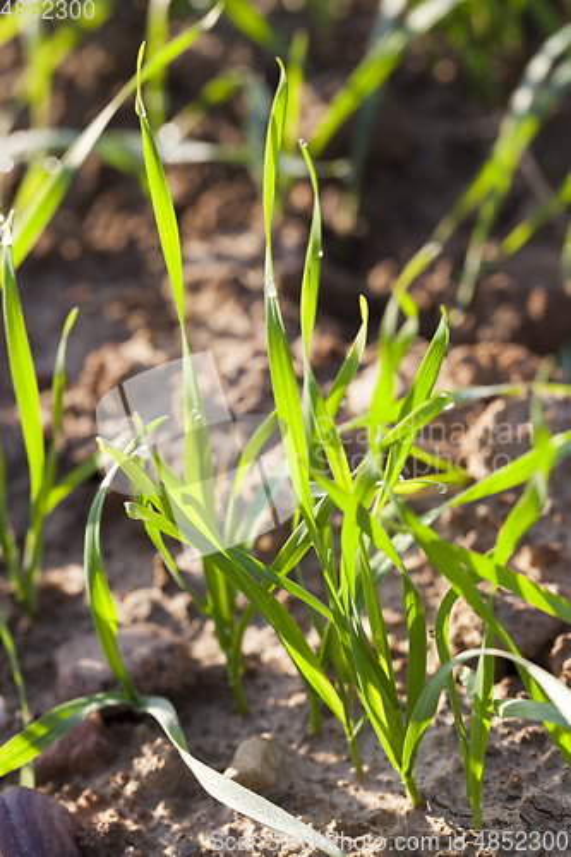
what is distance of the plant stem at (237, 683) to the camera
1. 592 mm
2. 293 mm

2

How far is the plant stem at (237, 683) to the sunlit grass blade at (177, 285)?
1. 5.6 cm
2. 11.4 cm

2

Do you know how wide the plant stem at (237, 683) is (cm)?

0.3 cm

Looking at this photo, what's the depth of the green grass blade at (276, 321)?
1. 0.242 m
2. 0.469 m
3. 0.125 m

1

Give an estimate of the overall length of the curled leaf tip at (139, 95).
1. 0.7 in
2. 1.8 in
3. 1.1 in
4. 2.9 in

1

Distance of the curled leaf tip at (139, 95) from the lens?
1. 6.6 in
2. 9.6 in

2

